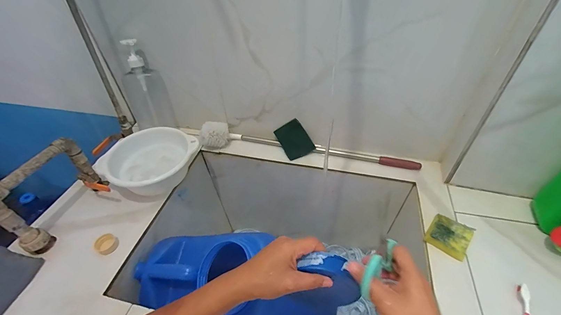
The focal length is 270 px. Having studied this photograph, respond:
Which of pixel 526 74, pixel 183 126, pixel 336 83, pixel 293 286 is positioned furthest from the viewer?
pixel 183 126

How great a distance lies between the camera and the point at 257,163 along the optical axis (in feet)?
2.605

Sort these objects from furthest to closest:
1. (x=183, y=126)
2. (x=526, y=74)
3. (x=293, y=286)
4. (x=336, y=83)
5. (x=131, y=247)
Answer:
(x=183, y=126) → (x=336, y=83) → (x=131, y=247) → (x=526, y=74) → (x=293, y=286)

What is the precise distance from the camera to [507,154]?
564 mm

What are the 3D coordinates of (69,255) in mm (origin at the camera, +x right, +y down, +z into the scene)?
(-433, 200, 554)

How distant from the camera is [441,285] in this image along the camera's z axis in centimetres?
49.5

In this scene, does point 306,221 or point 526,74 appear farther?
point 306,221

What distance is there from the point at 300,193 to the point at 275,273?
46.5 cm

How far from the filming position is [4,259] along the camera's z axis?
52.8 centimetres

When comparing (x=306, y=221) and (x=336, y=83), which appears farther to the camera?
(x=306, y=221)

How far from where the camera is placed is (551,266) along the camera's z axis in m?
0.514

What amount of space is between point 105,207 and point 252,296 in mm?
496

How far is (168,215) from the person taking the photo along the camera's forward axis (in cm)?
65.1

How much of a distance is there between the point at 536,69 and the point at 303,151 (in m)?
0.485

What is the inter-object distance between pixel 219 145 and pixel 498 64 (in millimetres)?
654

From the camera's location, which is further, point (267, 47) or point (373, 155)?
point (373, 155)

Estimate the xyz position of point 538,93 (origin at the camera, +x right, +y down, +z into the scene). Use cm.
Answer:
(45.6, -11.4, 47.7)

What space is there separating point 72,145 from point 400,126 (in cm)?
73.9

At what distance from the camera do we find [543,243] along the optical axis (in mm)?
527

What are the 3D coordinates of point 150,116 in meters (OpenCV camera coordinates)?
(-0.370, -0.115, 0.769)

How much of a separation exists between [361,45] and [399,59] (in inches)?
3.50

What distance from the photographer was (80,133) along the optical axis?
3.852ft

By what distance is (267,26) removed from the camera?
0.610m
